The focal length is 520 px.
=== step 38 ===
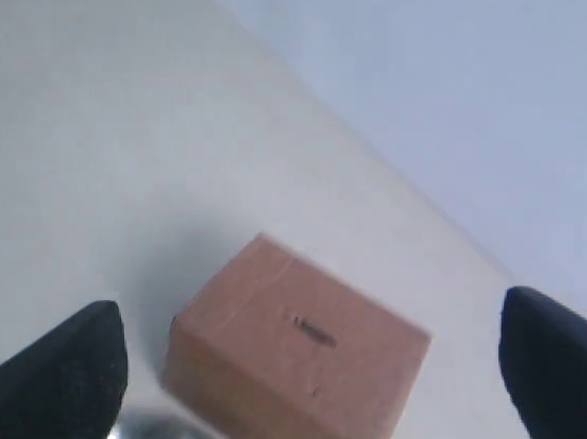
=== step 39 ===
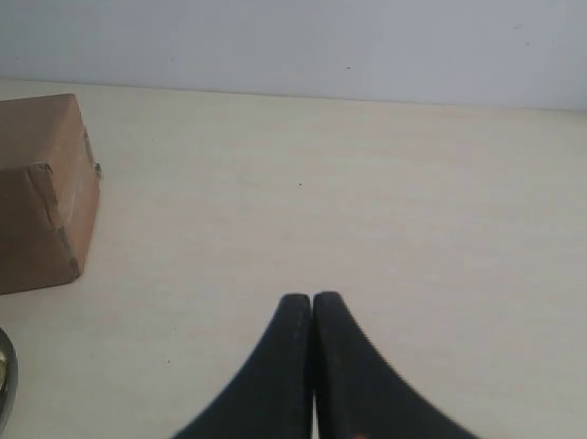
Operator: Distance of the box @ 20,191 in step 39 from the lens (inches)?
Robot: It's roughly 14.1 inches from the lens.
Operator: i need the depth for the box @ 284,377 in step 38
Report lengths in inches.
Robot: It's 16.9 inches away.
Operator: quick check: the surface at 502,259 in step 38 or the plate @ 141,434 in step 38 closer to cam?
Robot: The closer one is the plate @ 141,434 in step 38.
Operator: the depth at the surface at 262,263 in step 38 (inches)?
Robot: Approximately 20.0 inches.
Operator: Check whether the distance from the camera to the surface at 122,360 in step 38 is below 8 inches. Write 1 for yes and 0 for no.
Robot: 1
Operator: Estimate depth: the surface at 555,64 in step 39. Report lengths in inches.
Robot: 23.0 inches from the camera.
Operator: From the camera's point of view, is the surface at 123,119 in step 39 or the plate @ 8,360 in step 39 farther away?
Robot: The surface at 123,119 in step 39 is deeper.
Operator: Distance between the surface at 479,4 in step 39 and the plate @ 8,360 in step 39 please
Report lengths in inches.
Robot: The distance is about 21.7 inches.
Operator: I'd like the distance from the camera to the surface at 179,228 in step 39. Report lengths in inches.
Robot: Maybe 18.1 inches.
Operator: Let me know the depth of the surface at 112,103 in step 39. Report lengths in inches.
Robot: Somewhere near 26.8 inches.
